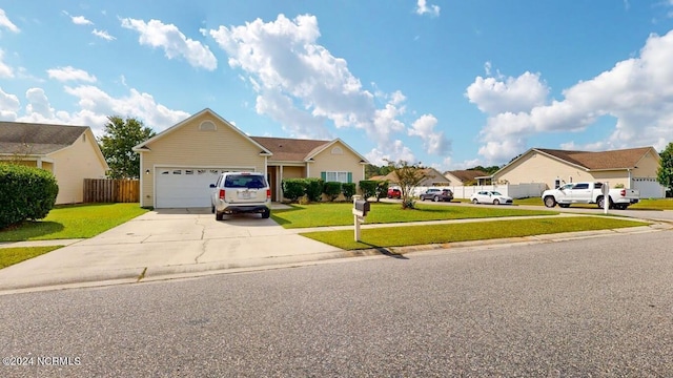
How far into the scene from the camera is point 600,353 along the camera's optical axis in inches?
106

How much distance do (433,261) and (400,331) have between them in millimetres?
3273

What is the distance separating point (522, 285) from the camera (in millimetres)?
4648

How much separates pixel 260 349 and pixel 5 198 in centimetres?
1146

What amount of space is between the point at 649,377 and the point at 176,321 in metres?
4.35

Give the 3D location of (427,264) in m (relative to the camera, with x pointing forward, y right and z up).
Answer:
(5.97, 1.78, -1.47)

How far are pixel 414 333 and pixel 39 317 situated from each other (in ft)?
14.0

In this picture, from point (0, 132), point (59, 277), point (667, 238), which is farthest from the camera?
point (0, 132)

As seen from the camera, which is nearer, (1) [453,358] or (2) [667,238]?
(1) [453,358]

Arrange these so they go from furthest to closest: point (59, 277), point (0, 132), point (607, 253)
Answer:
point (0, 132)
point (607, 253)
point (59, 277)

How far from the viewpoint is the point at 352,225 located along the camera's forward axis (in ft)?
35.7

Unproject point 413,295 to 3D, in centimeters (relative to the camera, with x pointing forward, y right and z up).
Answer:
(419, 106, -147)

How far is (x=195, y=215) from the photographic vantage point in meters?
13.8

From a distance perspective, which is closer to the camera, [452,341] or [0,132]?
[452,341]

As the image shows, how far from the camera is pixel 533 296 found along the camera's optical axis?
4.14 meters

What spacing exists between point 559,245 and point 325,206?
1223 cm

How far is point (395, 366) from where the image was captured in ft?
8.25

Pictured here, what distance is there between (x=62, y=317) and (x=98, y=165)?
92.9ft

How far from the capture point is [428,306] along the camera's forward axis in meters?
3.81

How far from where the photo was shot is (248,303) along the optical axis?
12.9 ft

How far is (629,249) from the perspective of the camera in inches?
289

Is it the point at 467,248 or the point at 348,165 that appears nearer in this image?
the point at 467,248

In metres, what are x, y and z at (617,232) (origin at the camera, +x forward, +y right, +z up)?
(10.38, 9.56, -1.48)
